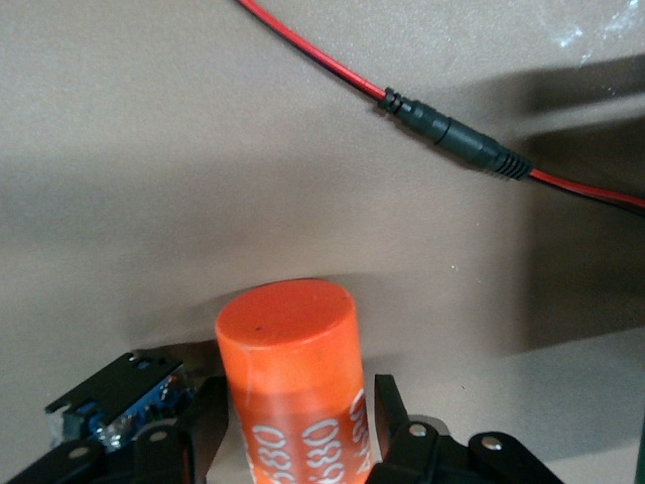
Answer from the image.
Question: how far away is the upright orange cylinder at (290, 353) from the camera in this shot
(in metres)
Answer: The distance from the camera to the upright orange cylinder at (290, 353) is 0.111 metres.

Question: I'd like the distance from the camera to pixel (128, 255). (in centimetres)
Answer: Seen from the camera, pixel (128, 255) lies at a depth of 14.0 centimetres.

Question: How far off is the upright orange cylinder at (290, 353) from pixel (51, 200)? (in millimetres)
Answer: Pixel (51, 200) and the upright orange cylinder at (290, 353) are 96 millimetres apart.

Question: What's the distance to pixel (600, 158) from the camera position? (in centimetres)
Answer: Pixel (600, 158) has a depth from the camera of 15.0 centimetres.

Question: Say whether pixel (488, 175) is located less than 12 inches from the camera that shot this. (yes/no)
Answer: Yes.

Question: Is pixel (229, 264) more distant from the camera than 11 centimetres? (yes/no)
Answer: Yes.

